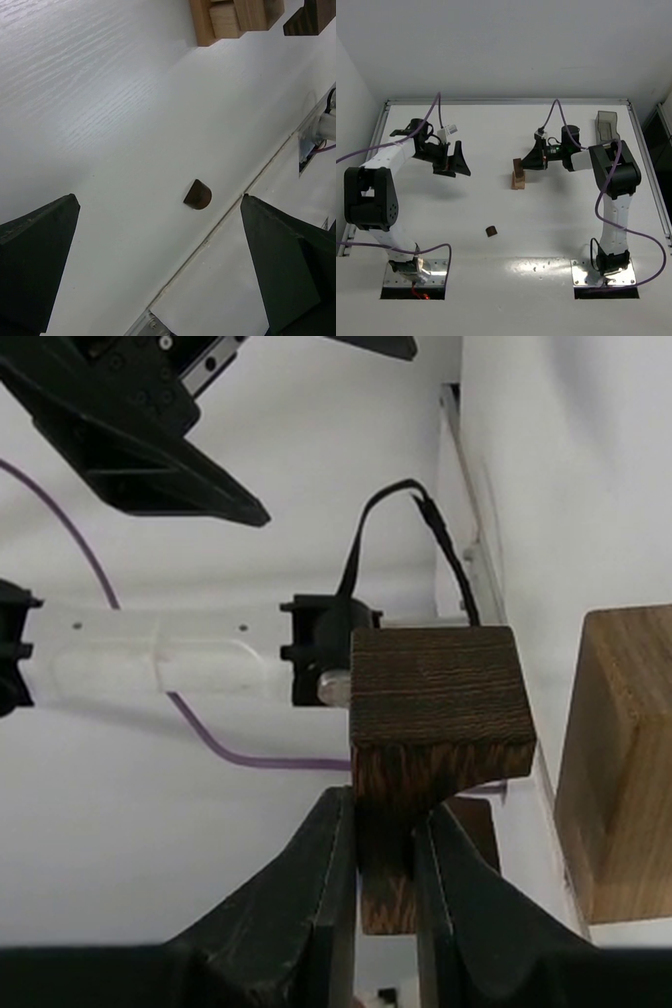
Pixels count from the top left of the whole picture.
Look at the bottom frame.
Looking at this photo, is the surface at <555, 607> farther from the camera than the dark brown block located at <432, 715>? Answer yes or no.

yes

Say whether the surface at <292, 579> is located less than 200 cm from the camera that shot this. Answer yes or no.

yes

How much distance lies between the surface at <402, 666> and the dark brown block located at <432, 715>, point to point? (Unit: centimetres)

1.3

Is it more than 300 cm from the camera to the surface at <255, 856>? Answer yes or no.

no

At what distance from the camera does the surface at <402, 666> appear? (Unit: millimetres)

132

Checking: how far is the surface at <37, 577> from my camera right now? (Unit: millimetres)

980

